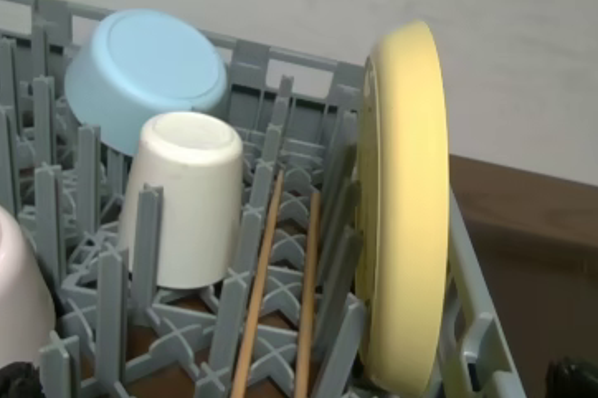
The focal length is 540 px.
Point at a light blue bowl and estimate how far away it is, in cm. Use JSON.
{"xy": [146, 70], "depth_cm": 36.1}
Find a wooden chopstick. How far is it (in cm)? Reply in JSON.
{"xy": [242, 382], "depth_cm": 26.5}
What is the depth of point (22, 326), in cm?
21.1
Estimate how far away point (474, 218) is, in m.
0.501
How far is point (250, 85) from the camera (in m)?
0.496
